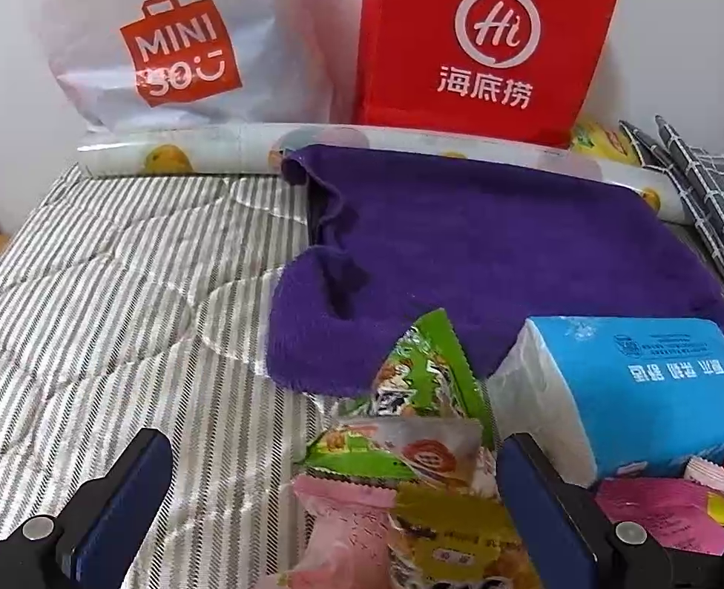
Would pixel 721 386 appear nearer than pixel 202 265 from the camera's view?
Yes

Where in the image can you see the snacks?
(435, 451)

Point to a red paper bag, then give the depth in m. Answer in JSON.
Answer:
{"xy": [488, 22], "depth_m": 0.356}

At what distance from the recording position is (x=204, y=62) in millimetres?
327

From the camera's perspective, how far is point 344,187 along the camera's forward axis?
0.365 meters

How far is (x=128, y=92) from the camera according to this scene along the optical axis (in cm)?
33.0

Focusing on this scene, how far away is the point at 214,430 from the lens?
201 millimetres

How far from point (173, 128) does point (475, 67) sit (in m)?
0.281

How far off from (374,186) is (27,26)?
1.538 feet

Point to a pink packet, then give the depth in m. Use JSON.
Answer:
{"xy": [343, 556], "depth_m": 0.136}

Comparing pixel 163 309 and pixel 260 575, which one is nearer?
pixel 260 575

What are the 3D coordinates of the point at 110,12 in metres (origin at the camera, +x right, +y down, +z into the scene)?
(-0.199, -0.232, 0.277)

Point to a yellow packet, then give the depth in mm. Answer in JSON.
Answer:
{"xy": [456, 578], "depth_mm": 109}

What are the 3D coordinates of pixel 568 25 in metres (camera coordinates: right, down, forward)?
(0.202, -0.259, 0.351)

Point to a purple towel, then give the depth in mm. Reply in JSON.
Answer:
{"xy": [475, 260], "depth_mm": 326}

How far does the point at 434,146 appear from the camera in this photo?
0.381 m

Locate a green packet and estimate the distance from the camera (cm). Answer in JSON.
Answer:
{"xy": [425, 379], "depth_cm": 18.1}

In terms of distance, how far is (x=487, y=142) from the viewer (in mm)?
396

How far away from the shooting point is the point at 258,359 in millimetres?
237

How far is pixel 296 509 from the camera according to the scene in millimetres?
178

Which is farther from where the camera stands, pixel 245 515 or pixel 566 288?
pixel 566 288

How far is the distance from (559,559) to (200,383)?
0.192m

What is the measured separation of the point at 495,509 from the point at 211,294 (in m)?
0.215
